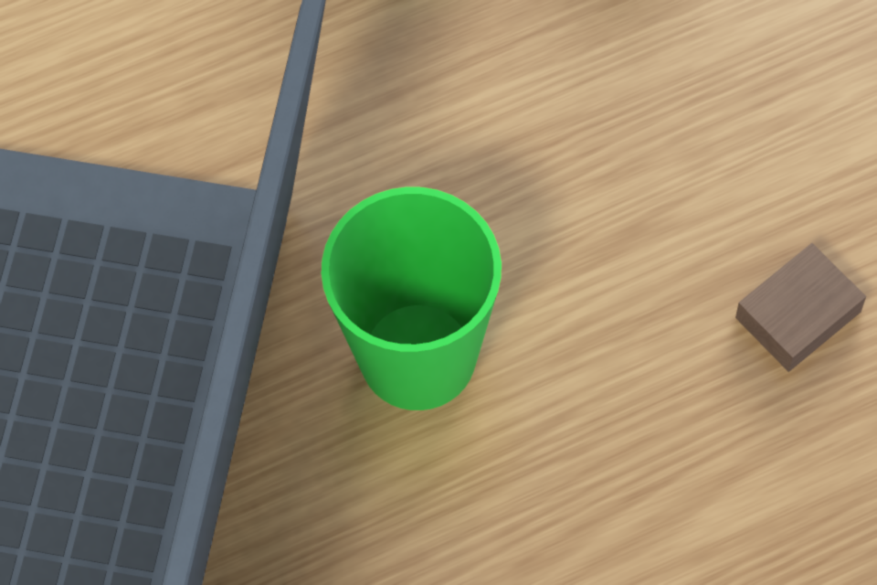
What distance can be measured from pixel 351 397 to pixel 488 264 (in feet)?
0.337

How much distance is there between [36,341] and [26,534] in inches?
3.38

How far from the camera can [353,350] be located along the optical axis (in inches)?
41.21

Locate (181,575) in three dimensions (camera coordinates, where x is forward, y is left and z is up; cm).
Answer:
(85.2, 8.5, -9.4)

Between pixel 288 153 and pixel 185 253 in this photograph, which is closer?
pixel 288 153

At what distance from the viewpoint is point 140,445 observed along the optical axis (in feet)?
3.535

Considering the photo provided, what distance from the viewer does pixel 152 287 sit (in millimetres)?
1105

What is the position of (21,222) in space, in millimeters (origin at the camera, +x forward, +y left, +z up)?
(1120, 182, 30)

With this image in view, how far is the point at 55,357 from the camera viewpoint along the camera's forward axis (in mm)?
1093

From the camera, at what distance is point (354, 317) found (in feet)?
3.525

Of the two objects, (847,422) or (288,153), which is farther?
(847,422)

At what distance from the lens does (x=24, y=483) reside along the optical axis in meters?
1.071

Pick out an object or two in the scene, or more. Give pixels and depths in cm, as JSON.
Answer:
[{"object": "block", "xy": [800, 307], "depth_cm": 109.1}]

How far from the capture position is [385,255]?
1.068 metres

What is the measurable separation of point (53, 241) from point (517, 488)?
229 mm

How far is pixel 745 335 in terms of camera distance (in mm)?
1105

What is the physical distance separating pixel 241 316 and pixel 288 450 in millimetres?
207

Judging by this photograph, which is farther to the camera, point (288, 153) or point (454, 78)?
point (454, 78)
